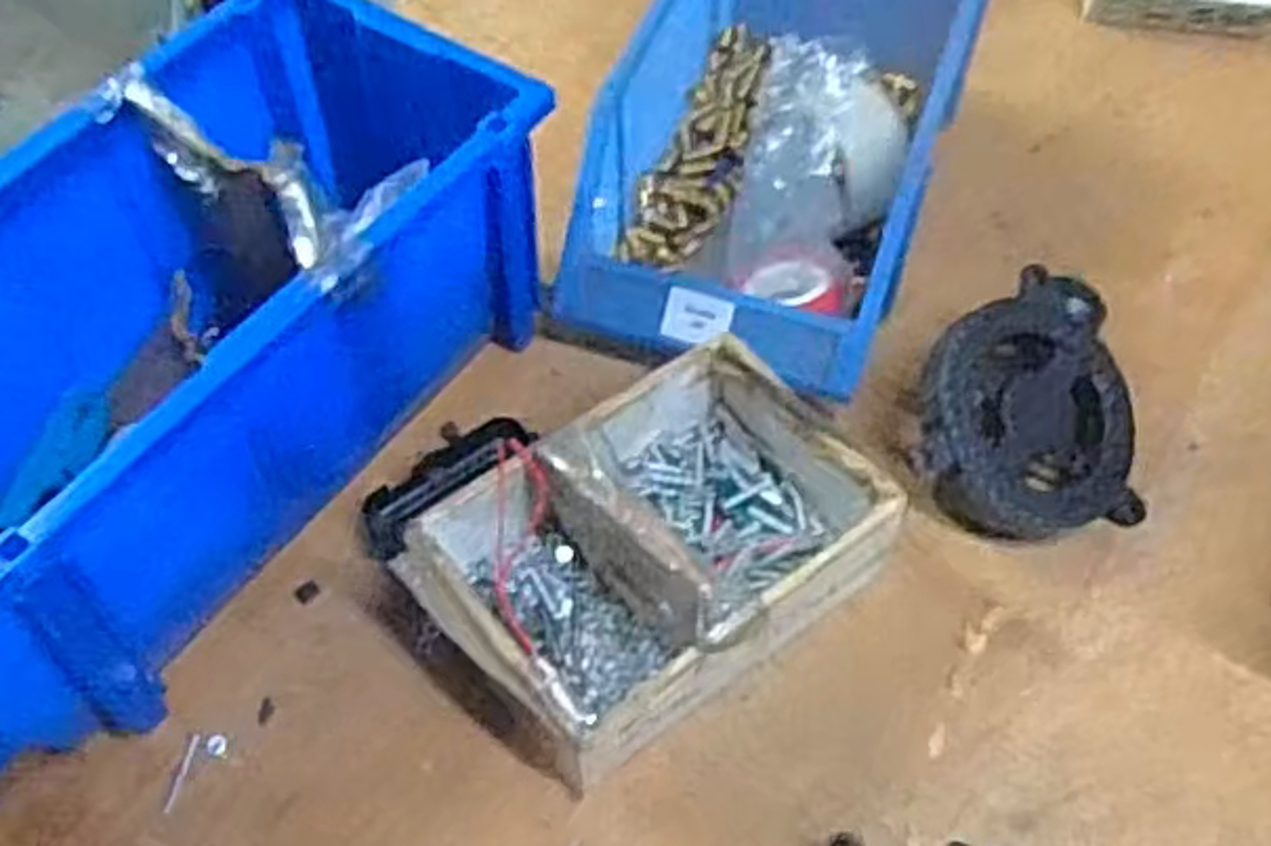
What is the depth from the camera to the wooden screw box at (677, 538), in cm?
64.1
